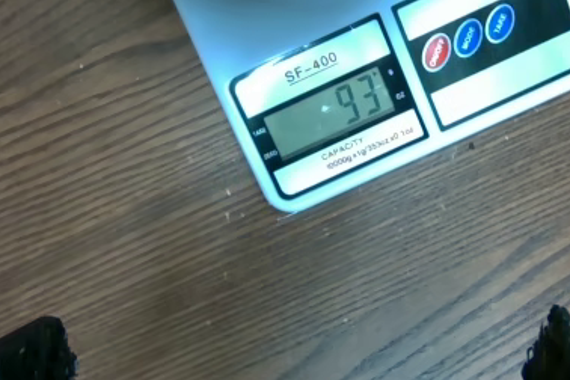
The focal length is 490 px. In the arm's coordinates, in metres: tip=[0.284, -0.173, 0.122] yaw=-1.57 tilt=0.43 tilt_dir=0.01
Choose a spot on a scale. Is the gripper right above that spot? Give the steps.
Scale: pixel (367, 65)
Where the gripper would land: (310, 239)
Gap right in the picture ≈ 0.023 m
Gap up in the picture ≈ 0.075 m
Picture right, in the arm's axes = (cos(yaw), sin(yaw)) = (cos(-1.57), sin(-1.57)) = (0.001, -1.000)
Picture up, in the arm's axes = (-sin(yaw), cos(yaw)) = (1.000, 0.001)
Move = gap right × picture right + gap up × picture up = 0.023 × (0.001, -1.000) + 0.075 × (1.000, 0.001) = (0.075, -0.023) m
Goal = tip + move = (0.284, -0.173) + (0.075, -0.023) = (0.359, -0.196) m
Distance to move = √(0.075² + (-0.023)²) = 0.078 m
Lined up (within 0.02 m)? 0.078 ≥ 0.02, so no
